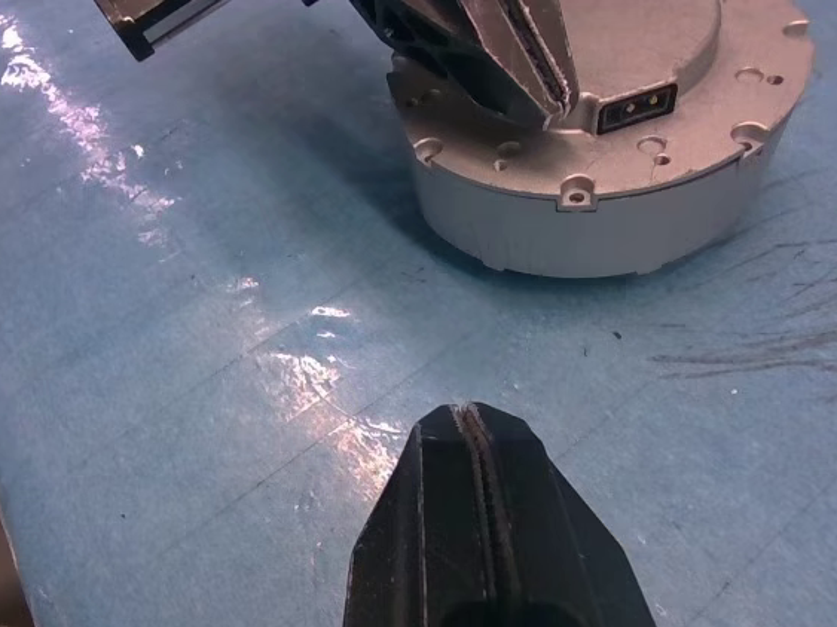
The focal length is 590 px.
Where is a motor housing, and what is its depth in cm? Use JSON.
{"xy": [579, 223], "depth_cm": 12.8}
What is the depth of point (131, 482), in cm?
14.7
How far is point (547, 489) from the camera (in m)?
0.071
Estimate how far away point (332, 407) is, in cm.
14.9
